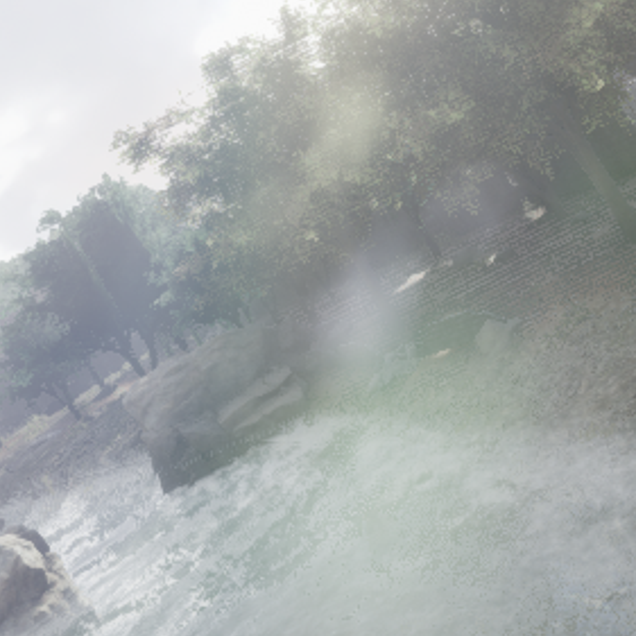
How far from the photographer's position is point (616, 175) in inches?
1203

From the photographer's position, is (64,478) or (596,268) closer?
(596,268)

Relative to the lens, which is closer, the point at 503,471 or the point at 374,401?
the point at 503,471

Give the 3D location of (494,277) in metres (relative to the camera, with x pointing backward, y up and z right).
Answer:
(-25.38, 1.56, 6.29)

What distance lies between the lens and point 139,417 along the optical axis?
3220 cm

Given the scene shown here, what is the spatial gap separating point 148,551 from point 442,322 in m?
12.9

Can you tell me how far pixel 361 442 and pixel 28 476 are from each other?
31.4 metres

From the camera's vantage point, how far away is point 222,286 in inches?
1338

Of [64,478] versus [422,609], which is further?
[64,478]

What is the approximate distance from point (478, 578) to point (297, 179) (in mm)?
13911

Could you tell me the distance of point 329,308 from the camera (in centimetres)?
4012

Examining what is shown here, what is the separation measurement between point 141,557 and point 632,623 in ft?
62.8

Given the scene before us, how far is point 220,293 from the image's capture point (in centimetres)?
3432

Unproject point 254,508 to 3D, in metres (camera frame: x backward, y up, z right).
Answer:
(-23.82, -5.68, -1.89)

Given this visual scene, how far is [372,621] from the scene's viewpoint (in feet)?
48.6

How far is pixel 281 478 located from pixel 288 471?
40cm

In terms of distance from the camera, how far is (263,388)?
29.3 metres

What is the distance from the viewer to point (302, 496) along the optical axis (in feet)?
71.9

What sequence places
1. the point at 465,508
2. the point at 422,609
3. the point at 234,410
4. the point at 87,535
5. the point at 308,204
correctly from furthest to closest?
the point at 87,535, the point at 234,410, the point at 308,204, the point at 465,508, the point at 422,609

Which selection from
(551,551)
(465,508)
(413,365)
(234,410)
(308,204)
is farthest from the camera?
(234,410)

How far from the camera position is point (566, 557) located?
495 inches

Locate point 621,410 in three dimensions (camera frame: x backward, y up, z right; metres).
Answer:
(-14.52, -1.75, 6.06)

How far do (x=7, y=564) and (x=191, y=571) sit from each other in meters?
5.30
